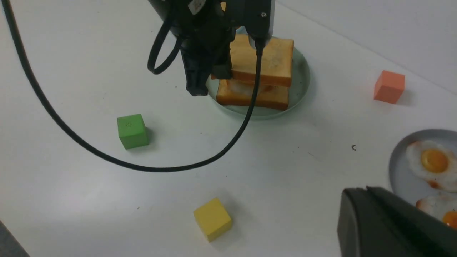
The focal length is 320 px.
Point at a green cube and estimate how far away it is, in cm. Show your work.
Pixel: (132, 131)
Edge pixels: (128, 115), (135, 147)
Size in pixels = sqrt((135 - 128)^2 + (147 - 115)^2) = 33 px
Actual size ≈ 4.7 cm
Depth = focal length * actual size / size in pixels = 320 * 4.7 / 33 = 45.6 cm
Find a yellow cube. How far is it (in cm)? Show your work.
Pixel: (213, 220)
Edge pixels: (204, 205), (222, 234)
Size in pixels = sqrt((222 - 204)^2 + (234 - 205)^2) = 34 px
Actual size ≈ 4.2 cm
Depth = focal length * actual size / size in pixels = 320 * 4.2 / 34 = 39.5 cm
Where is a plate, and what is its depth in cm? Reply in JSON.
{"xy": [411, 188], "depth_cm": 45.6}
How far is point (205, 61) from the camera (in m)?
0.39
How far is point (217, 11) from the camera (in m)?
0.36
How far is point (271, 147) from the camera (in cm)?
49.2
